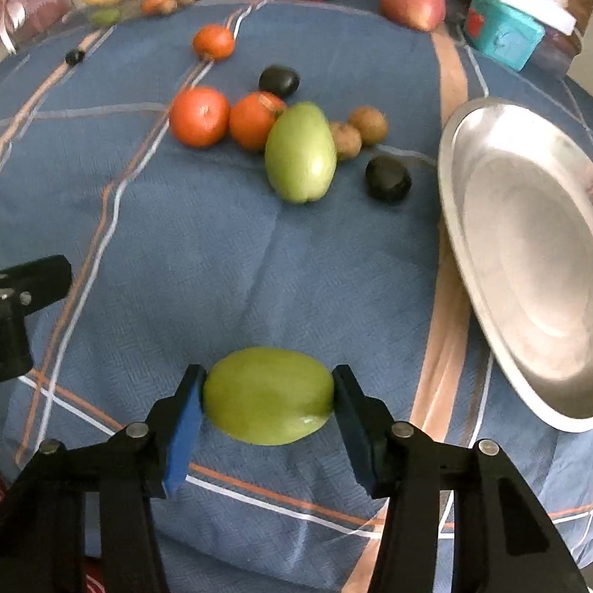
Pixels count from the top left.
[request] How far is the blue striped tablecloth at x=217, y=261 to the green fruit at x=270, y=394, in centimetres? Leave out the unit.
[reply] 8.3
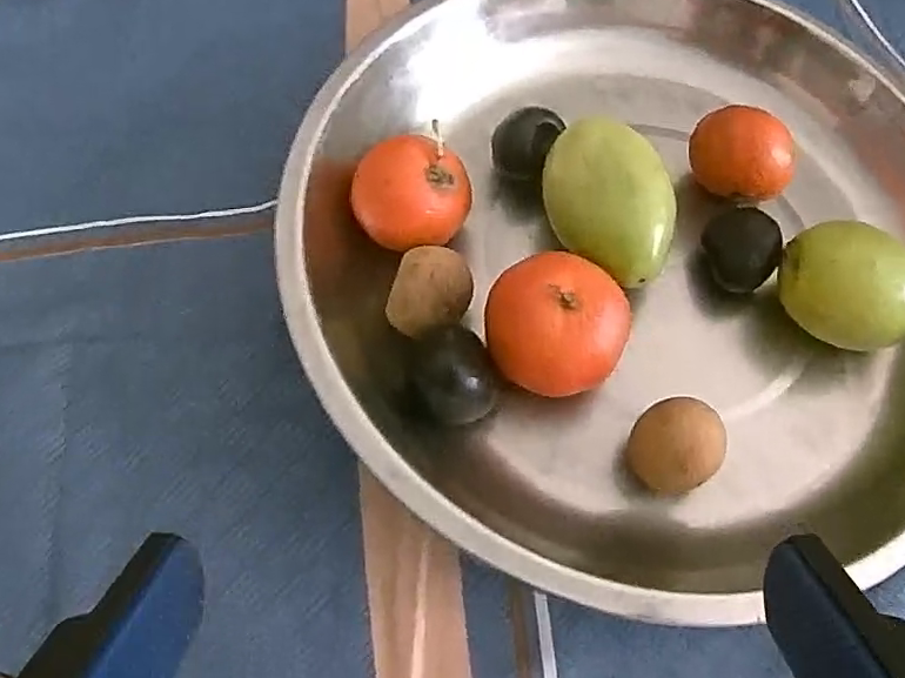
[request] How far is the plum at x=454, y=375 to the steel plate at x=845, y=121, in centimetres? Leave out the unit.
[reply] 18.5
